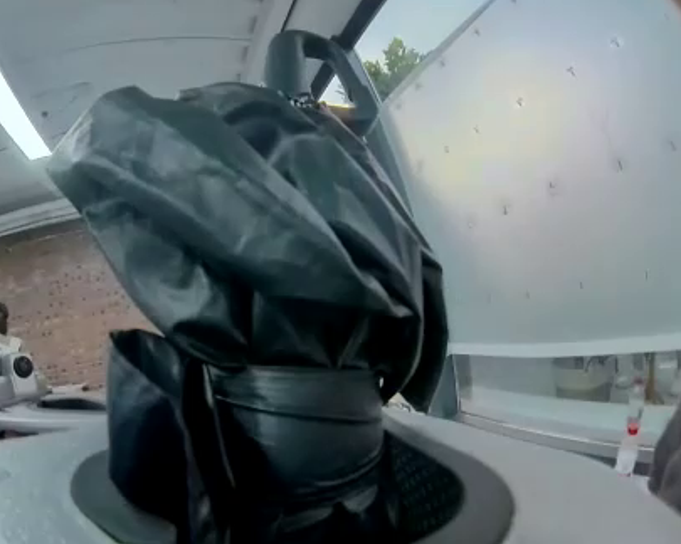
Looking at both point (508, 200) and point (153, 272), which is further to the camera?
point (508, 200)

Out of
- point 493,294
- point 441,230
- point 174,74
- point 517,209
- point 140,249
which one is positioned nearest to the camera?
point 140,249

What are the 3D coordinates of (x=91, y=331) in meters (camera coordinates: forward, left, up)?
(1.715, 2.418, -0.583)

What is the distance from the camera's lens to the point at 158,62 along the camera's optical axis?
1.129m

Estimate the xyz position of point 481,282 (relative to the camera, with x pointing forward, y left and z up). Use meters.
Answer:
(1.000, -0.575, -0.040)

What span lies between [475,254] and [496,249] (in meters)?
0.097

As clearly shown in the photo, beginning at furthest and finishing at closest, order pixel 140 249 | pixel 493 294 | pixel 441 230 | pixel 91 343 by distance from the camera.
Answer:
pixel 91 343, pixel 441 230, pixel 493 294, pixel 140 249

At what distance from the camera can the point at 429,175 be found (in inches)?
43.57

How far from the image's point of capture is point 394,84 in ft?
3.762

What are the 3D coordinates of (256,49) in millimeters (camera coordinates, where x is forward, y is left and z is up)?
(1271, 464, 1444)

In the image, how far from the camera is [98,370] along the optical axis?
166.7 centimetres

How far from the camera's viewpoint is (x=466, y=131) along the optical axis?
91.2cm

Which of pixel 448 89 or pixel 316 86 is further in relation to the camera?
pixel 316 86

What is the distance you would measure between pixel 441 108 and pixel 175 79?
5.752ft

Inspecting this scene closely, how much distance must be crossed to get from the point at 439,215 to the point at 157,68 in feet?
6.478

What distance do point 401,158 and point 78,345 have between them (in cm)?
310.8

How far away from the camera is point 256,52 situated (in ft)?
4.225

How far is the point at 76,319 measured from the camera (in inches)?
64.36

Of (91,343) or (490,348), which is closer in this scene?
(490,348)

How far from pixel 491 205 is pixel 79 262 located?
10.869ft

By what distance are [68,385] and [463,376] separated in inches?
127.15

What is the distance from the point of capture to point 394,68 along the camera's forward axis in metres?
1.109

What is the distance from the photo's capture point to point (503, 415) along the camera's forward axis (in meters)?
0.998
